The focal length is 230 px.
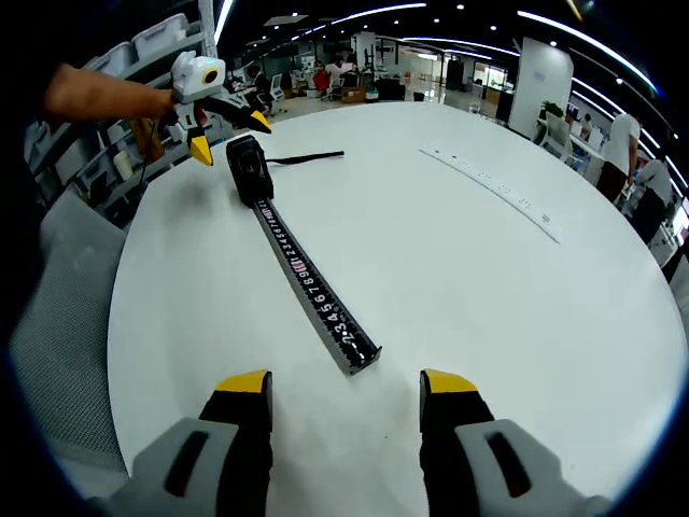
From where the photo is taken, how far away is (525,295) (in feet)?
0.560

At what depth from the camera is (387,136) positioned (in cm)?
42.2

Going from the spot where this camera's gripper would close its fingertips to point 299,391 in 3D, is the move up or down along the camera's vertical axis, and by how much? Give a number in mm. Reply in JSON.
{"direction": "down", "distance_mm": 24}

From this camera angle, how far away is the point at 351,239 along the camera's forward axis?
8.87 inches

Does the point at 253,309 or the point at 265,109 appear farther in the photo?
the point at 265,109

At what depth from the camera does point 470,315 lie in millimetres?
165

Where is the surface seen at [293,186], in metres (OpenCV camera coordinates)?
(-0.077, -0.111, 0.299)

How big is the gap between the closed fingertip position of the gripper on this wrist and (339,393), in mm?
28

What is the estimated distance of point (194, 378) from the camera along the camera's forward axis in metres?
0.137

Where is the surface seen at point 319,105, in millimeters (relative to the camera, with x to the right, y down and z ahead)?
(-553, -3084, 3538)

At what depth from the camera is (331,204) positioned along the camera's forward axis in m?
0.265

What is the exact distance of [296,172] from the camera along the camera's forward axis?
0.326 m

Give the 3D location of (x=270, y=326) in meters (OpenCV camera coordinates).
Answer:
(-0.062, 0.048, 0.169)

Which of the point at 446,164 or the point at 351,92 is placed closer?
the point at 446,164

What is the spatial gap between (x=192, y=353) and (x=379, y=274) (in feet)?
0.594

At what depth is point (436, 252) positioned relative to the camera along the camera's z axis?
209 mm

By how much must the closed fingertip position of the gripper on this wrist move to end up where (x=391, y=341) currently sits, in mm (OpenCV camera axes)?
(27, -7, 32)

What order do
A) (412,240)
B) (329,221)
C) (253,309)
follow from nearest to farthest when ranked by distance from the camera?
(253,309)
(412,240)
(329,221)

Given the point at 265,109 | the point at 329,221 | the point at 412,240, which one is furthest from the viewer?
the point at 265,109

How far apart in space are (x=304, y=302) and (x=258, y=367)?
64 mm

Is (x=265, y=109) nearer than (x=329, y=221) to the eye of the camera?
No

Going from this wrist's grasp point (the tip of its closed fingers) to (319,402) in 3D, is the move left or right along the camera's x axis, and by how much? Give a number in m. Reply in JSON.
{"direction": "left", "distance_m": 0.023}

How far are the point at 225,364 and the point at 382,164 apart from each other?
336 mm

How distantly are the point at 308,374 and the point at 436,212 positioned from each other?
0.217 metres

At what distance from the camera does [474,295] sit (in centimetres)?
17.7

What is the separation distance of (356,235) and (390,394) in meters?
0.153

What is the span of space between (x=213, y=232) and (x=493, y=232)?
0.341 m
